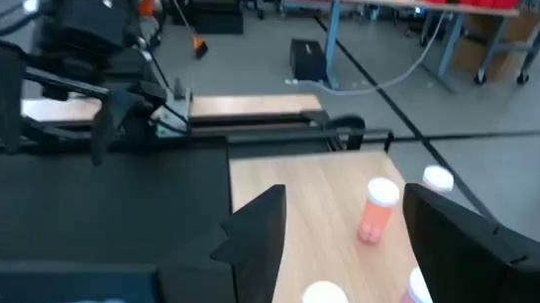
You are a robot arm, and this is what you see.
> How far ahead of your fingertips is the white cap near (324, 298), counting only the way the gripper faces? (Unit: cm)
The white cap near (324, 298): 5 centimetres.
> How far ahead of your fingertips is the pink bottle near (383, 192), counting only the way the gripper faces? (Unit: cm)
The pink bottle near (383, 192): 14 centimetres.
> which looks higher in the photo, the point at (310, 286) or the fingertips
In the photo, the fingertips appear higher than the point at (310, 286).
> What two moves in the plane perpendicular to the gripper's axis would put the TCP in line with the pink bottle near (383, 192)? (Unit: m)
The alignment correction needed for the pink bottle near (383, 192) in the gripper frame is 0.05 metres right and 0.08 metres down.
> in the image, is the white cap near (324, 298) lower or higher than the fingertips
In the image, the white cap near (324, 298) appears lower than the fingertips.
